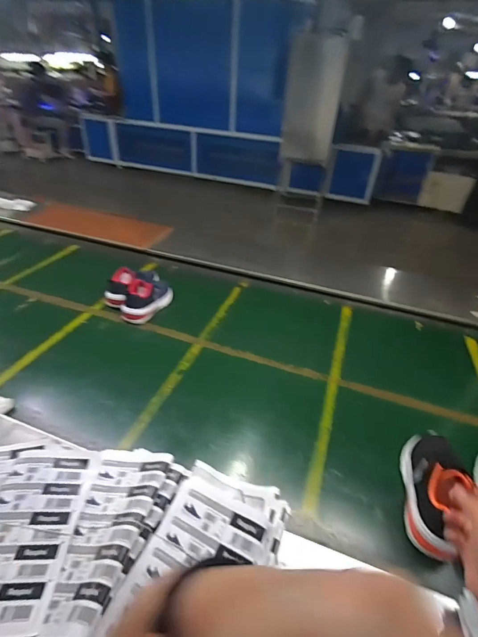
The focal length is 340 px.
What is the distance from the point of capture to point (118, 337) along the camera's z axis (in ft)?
2.965

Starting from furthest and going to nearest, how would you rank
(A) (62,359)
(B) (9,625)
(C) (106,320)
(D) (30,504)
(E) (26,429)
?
(C) (106,320)
(A) (62,359)
(E) (26,429)
(D) (30,504)
(B) (9,625)

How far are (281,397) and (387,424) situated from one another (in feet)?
0.718

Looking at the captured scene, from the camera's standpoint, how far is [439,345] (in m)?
0.976

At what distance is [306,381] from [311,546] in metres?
0.347

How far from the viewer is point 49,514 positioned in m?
0.493

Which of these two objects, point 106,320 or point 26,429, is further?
point 106,320

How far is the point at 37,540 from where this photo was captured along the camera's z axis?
0.464 m

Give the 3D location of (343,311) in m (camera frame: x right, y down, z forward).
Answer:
(0.322, -0.021, 1.041)

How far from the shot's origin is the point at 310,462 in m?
0.637

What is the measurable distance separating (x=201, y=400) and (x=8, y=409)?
1.280 feet

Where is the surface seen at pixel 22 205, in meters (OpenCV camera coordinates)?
(-1.058, -0.556, 1.651)

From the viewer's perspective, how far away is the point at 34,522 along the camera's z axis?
48.2 cm

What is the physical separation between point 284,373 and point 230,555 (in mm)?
429

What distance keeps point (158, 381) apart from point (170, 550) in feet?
1.350

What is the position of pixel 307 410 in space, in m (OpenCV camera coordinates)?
(0.147, 0.196, 0.720)

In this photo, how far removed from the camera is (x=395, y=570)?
0.536 metres

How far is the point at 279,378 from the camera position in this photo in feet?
2.604

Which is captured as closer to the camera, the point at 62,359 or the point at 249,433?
the point at 249,433

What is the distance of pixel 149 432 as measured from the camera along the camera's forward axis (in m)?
0.666

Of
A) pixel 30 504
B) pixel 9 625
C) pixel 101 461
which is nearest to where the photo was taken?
pixel 9 625

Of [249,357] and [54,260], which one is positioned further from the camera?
[54,260]

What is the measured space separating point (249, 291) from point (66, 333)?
21.99 inches
